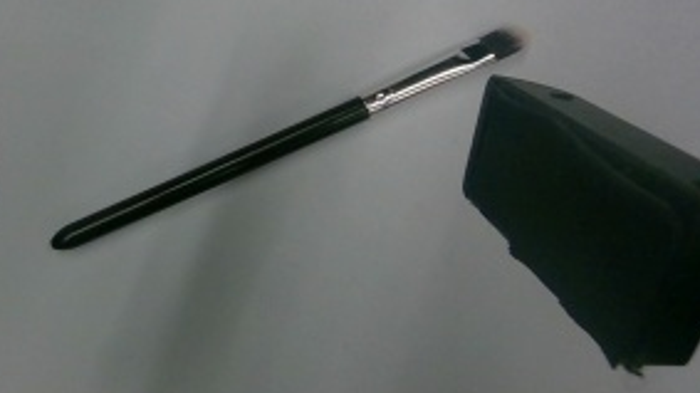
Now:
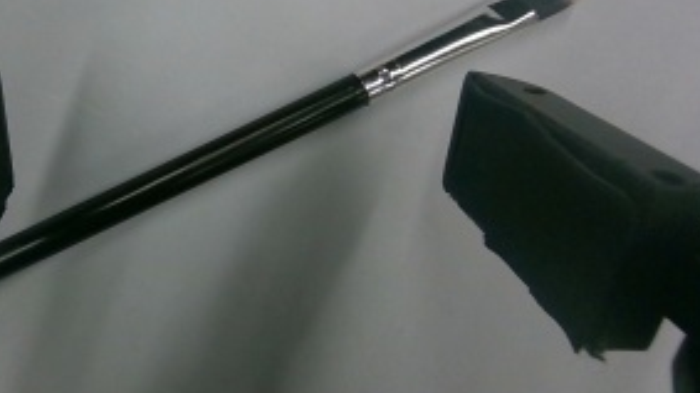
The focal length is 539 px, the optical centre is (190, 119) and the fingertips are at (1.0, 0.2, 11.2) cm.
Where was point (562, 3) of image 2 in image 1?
[513, 49]
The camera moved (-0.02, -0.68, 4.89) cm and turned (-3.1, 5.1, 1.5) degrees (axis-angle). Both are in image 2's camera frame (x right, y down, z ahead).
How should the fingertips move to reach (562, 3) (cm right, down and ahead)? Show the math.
Match in image 1: (513, 49)
Lens distortion: small
Without the rotation = (513, 49) rotated by (3.1, -5.1, -1.5) degrees = (451, 16)
Parallax in x = 451 - 562 = -111 px
Pixels from centre = 451 - 190 = 261 px
Depth = (focal length × move right - pixels from centre × move ahead) / parallax = (539 × (-0.02) - 261 × 4.89) / (-111) = (-10.78 - 1276.29) / (-111) = -1287.07 / (-111) = 11.6 cm
Right of the camera = (x - centre x) × depth / focal length = (562 - 190) × 11.6 / 539 = 8.0 cm
Down from the camera = (y - centre y) × depth / focal length = (3 - 119) × 11.6 / 539 = -2.5 cm
Offset = (right, down, depth) - fingertips = (8.0, -2.5, 11.6) - (1.0, 0.2, 11.2) = (7.0, -2.7, 0.4) cm
Would the fingertips close on that exact spot? no
